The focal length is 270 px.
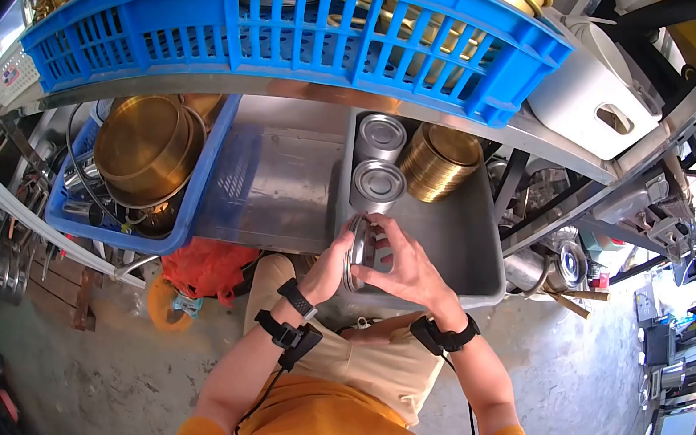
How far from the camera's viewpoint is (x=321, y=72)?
0.617 feet

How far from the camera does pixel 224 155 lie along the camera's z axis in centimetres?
68.2

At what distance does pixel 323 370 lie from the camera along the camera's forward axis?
52.3 cm

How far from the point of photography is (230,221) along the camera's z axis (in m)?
0.66

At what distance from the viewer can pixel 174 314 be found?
94.9 cm

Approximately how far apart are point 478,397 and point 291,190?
23.44 inches

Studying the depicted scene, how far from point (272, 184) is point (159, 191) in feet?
0.95

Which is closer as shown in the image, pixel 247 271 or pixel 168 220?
pixel 168 220

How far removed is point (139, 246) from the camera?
0.38 meters

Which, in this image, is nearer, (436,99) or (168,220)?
(436,99)

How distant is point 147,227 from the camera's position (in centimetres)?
47.4

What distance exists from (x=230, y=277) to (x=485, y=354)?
29.21 inches

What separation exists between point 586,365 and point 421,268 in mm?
1891

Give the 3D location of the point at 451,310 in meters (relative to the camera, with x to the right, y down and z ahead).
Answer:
(0.140, 0.127, 0.338)

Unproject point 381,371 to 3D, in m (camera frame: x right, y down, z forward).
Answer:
(0.071, 0.346, 0.541)

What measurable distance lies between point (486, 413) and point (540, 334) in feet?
4.09

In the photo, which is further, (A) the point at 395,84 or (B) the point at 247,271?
(B) the point at 247,271

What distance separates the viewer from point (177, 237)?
1.297 ft

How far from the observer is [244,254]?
772 millimetres

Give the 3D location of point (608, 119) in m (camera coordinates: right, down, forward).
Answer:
(0.350, -0.136, 0.222)

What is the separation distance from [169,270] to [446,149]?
89.6cm

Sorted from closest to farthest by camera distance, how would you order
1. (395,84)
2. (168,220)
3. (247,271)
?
(395,84)
(168,220)
(247,271)

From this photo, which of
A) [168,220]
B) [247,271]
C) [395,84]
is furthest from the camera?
[247,271]
